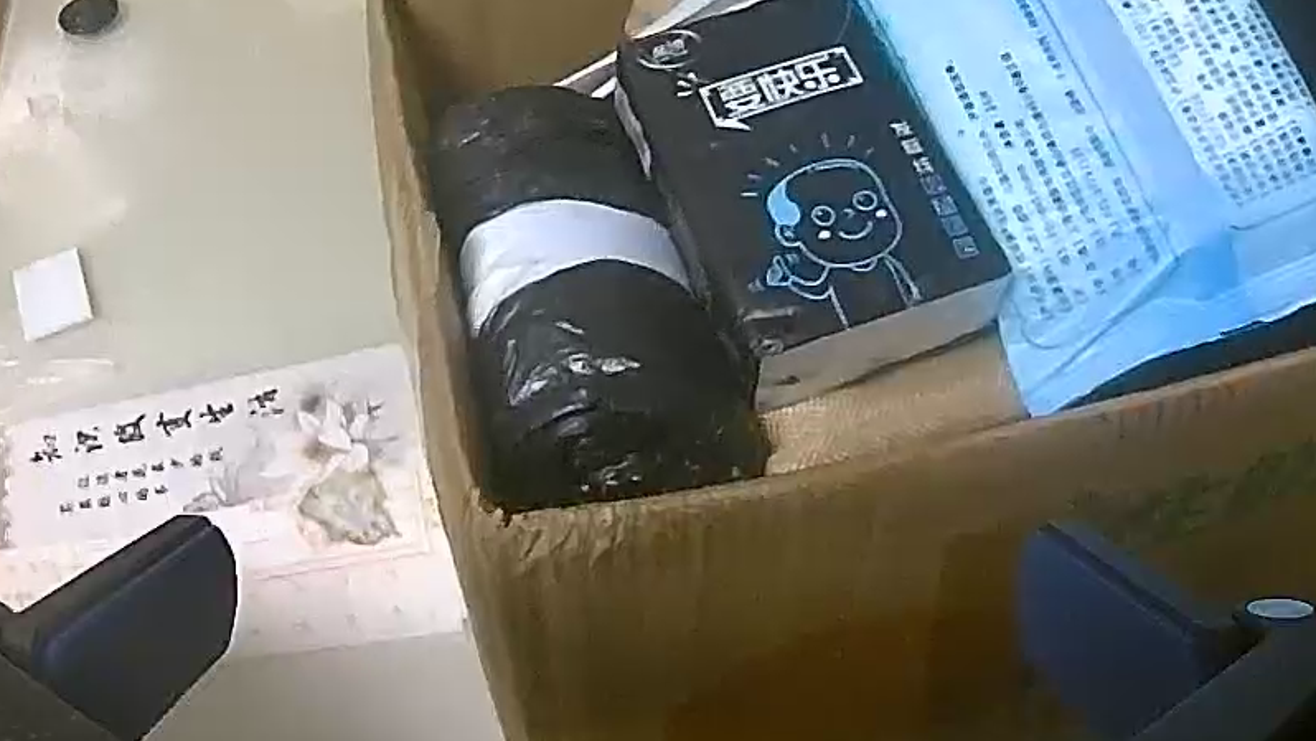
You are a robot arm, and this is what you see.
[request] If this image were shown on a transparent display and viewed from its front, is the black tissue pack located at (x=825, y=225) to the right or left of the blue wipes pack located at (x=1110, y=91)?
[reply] Left
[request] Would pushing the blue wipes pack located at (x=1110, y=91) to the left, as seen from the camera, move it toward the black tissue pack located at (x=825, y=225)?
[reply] Yes
